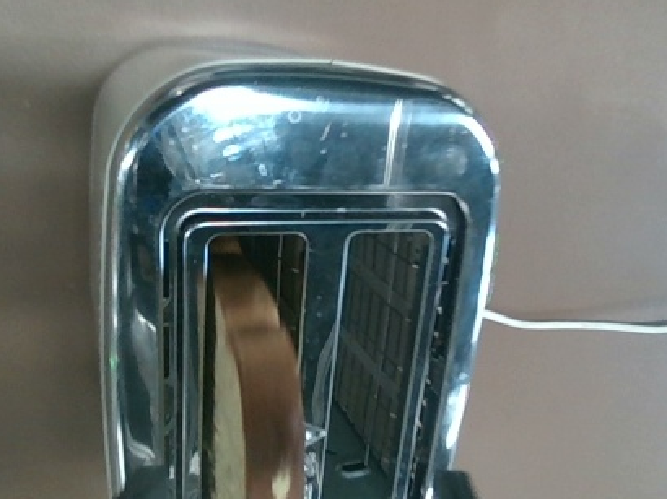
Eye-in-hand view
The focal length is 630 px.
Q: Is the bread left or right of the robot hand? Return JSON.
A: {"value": "left"}
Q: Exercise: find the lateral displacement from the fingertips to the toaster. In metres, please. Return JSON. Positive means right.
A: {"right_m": -0.007}
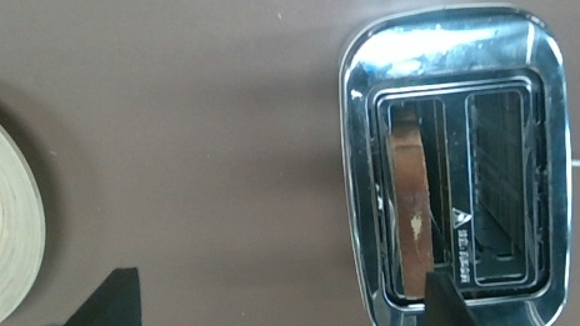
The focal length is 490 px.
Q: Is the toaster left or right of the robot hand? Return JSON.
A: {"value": "right"}
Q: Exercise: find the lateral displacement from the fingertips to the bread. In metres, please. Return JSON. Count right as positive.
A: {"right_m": 0.075}
